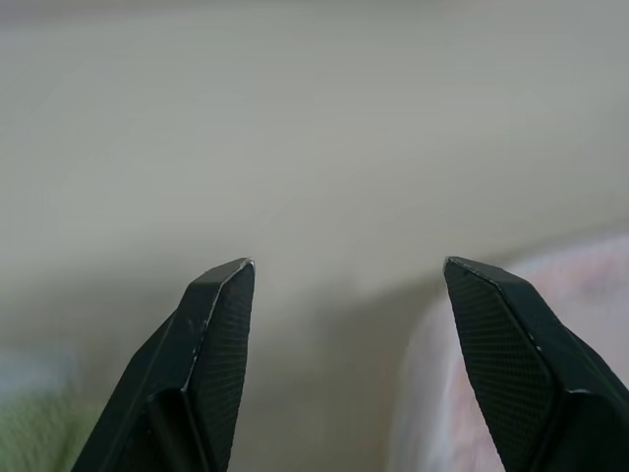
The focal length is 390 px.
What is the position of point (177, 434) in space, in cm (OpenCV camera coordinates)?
(-2.2, 3.1, 6.1)

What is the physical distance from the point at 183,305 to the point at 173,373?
0.015m

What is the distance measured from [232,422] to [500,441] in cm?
5.2

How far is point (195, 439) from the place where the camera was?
2.45 inches

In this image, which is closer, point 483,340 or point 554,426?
point 554,426

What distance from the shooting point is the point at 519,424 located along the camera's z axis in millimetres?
68

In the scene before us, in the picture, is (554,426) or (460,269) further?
(460,269)

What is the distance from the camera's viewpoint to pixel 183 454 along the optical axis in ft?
0.203

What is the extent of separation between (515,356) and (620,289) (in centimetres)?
12.1

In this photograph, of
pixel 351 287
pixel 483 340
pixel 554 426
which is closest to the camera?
pixel 554 426

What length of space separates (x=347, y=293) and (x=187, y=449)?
0.096 metres

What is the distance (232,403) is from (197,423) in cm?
1.6

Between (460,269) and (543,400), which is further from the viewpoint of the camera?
(460,269)

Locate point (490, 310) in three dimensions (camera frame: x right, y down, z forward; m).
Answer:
(0.035, 0.015, 0.078)

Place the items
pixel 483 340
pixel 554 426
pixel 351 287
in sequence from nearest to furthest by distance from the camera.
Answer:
pixel 554 426, pixel 483 340, pixel 351 287

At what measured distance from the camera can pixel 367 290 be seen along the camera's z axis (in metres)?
0.153

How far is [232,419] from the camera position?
0.077m

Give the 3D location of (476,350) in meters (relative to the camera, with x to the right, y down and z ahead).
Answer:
(0.036, 0.025, 0.085)

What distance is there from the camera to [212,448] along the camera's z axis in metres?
0.066

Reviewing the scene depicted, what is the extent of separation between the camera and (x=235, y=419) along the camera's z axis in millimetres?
79

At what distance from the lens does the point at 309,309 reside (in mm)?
143

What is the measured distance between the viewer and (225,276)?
0.083m

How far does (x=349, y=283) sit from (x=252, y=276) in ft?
0.209
